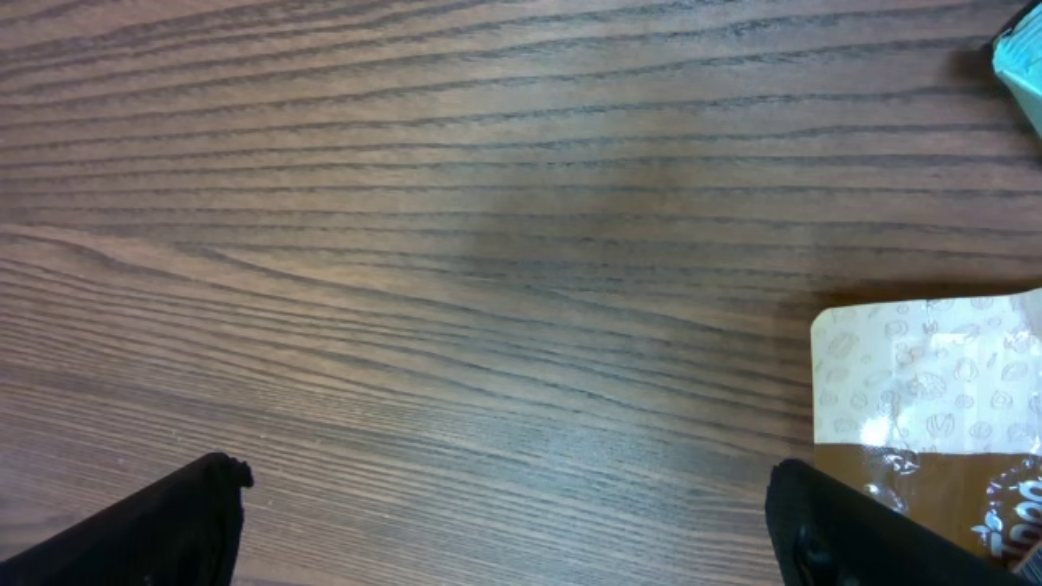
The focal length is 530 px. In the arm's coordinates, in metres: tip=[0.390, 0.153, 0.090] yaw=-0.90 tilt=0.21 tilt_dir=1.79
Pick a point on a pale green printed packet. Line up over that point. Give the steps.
Pale green printed packet: at (1018, 43)
Where the gripper would land: (570, 301)
Error right in the picture ≈ 0.106 m
Error up in the picture ≈ 0.078 m
Picture right, in the arm's axes = (cos(yaw), sin(yaw)) = (cos(-0.90), sin(-0.90)) = (0.622, -0.783)
Picture up, in the arm's axes = (-sin(yaw), cos(yaw)) = (0.783, 0.622)
Move = error right × picture right + error up × picture up = 0.106 × (0.622, -0.783) + 0.078 × (0.783, 0.622) = (0.127, -0.034) m
New position = tip + move = (0.390, 0.153) + (0.127, -0.034) = (0.517, 0.119) m
Distance to move = √(0.127² + (-0.034)²) = 0.131 m
Lined up before moving (within 0.02 m)? 0.131 ≥ 0.02, so no
